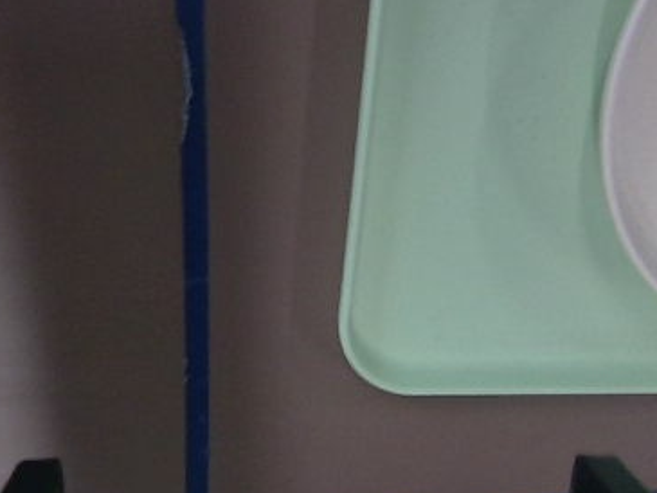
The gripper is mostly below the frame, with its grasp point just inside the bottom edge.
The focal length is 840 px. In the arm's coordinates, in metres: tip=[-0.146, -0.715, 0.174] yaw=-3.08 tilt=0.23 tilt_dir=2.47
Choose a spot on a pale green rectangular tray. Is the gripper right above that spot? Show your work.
Pale green rectangular tray: pixel (494, 281)
Going straight down, the gripper lands at: (214, 220)
Offset right in the picture ~ 0.115 m
Offset up in the picture ~ -0.034 m
Picture right, in the arm's axes = (cos(yaw), sin(yaw)) = (cos(-3.08), sin(-3.08)) = (-0.998, -0.062)
Picture up, in the arm's axes = (-sin(yaw), cos(yaw)) = (0.062, -0.998)
Move = offset right * picture right + offset up * picture up = 0.115 * (-0.998, -0.062) + (-0.034) * (0.062, -0.998) = (-0.117, 0.027) m
Target = tip + move = (-0.146, -0.715) + (-0.117, 0.027) = (-0.263, -0.688) m
Distance to move = sqrt((-0.117)**2 + 0.027**2) = 0.120 m
Lined up (within 0.02 m)? 0.120 >= 0.02, so no
